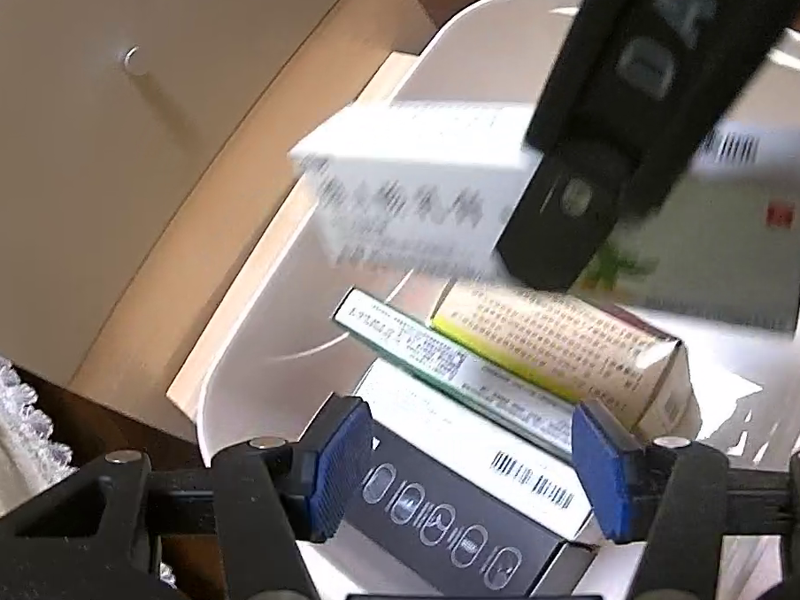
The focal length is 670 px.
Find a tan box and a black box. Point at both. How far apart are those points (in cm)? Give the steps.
Tan box: at (573, 347), depth ≈ 25.1 cm
Black box: at (430, 519), depth ≈ 23.4 cm
Gap across the image ≈ 8.2 cm
Depth gap = 25.1 − 23.4 = 1.7 cm
Straight-line distance = √(gap across the image² + depth gap²) = √(8.2² + 1.7²) = 8.4 cm
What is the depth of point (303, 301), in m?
0.298
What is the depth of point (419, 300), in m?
0.350
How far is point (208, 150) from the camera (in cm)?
40.2
